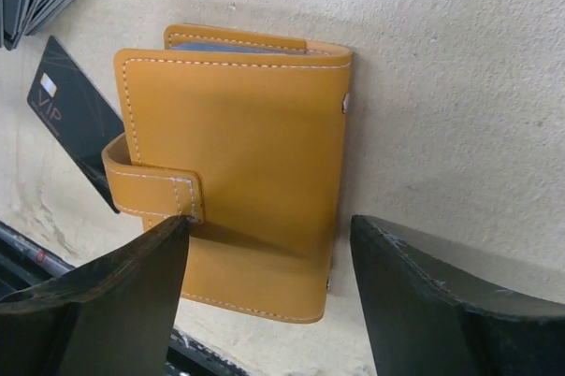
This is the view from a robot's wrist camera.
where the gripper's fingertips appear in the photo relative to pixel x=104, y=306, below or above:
above
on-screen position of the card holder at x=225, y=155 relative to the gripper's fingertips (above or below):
above
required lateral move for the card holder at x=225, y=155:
left
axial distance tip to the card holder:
10 mm
